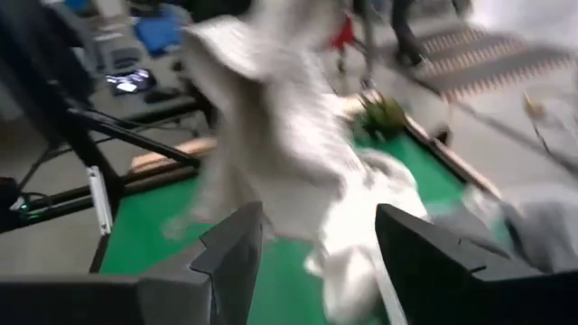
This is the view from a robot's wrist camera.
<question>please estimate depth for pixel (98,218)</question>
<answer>656 mm from the camera.</answer>
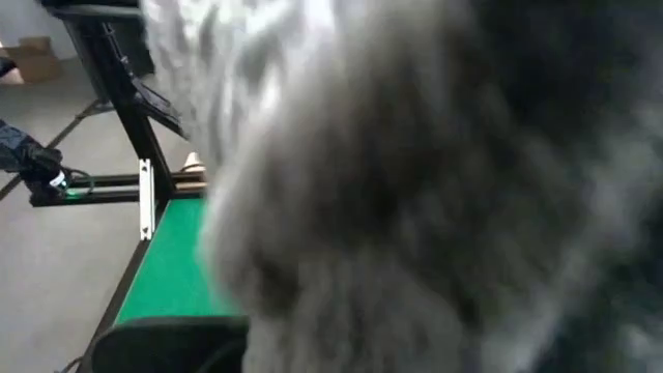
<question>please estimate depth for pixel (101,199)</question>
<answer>743 mm from the camera.</answer>
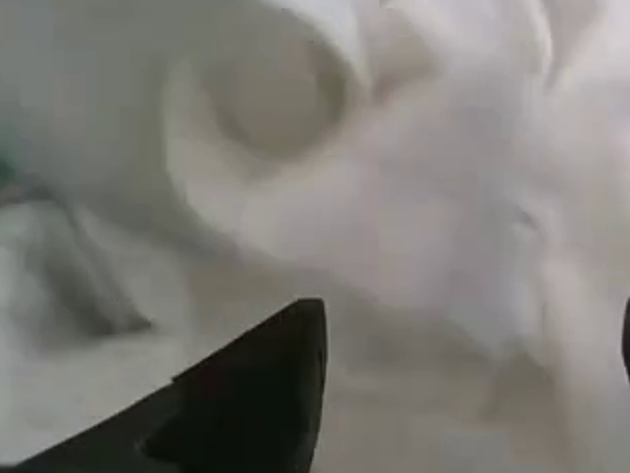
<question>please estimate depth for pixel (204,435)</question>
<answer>67 mm from the camera.</answer>
